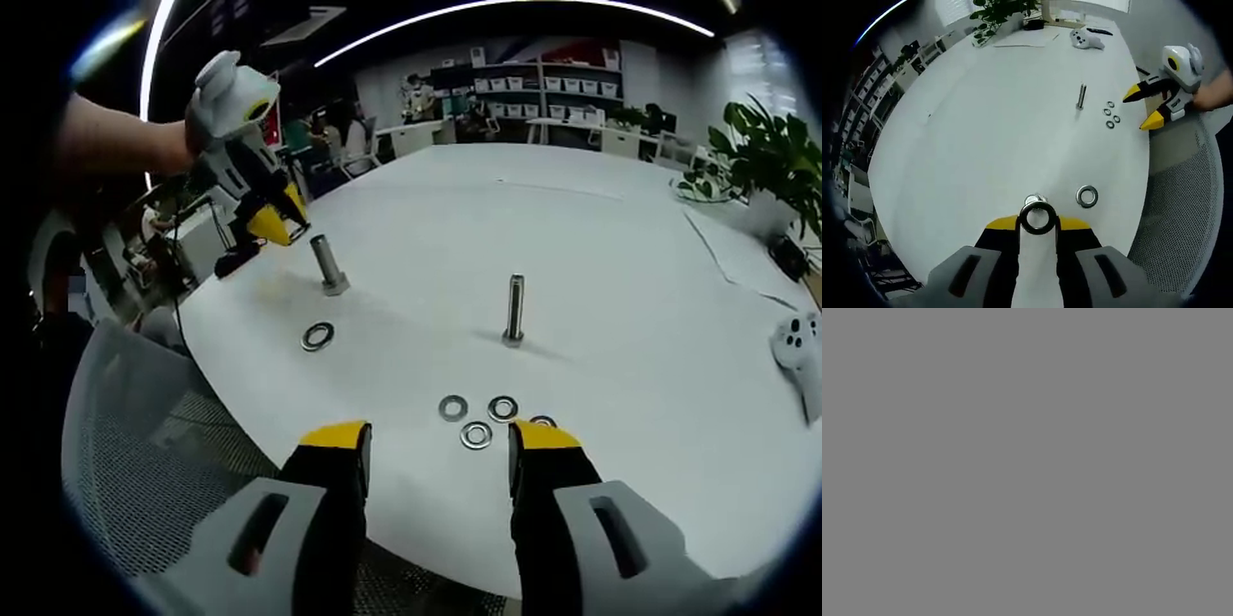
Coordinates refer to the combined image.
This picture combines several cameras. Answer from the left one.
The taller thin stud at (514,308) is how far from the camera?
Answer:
The camera is 18.2 centimeters from the taller thin stud at (514,308).
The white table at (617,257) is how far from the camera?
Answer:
The camera is 26.4 centimeters from the white table at (617,257).
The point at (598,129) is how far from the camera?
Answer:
The camera is 193.1 centimeters from the point at (598,129).
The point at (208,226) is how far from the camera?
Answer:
The camera is 151.0 centimeters from the point at (208,226).
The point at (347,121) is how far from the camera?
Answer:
The camera is 211.2 centimeters from the point at (347,121).
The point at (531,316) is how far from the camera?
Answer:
The camera is 22.2 centimeters from the point at (531,316).
